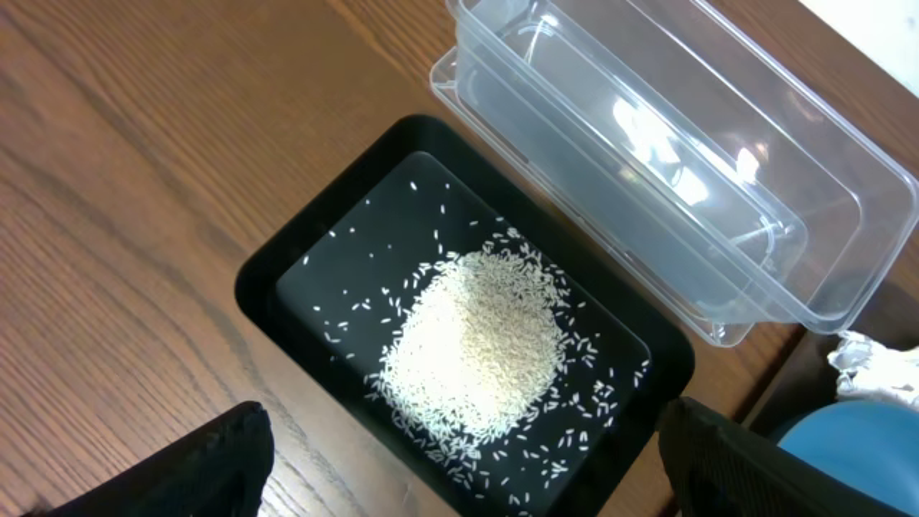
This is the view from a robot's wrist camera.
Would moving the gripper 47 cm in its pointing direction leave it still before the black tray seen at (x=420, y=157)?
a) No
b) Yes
a)
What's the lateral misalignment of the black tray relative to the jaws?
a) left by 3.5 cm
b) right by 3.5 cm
a)
